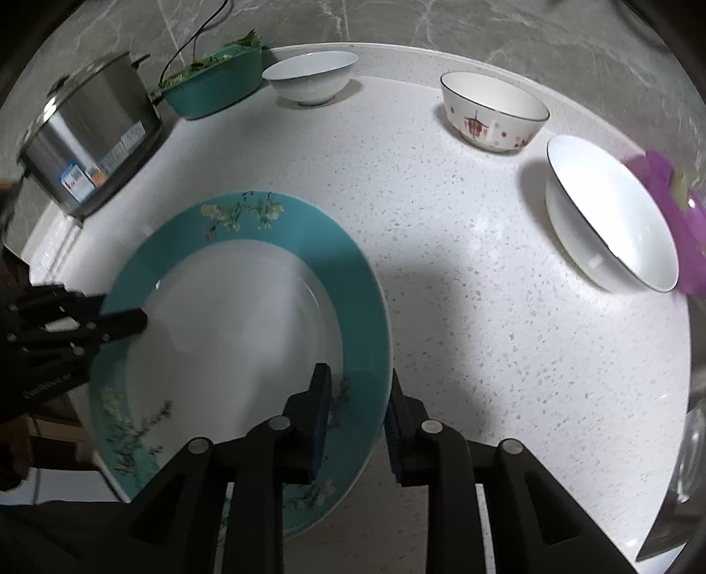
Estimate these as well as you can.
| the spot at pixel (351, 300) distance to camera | 138 mm |
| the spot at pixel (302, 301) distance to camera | 160 mm |
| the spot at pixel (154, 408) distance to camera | 141 mm |
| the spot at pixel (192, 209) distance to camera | 160 mm |
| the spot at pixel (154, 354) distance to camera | 156 mm |
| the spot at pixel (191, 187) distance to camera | 227 mm |
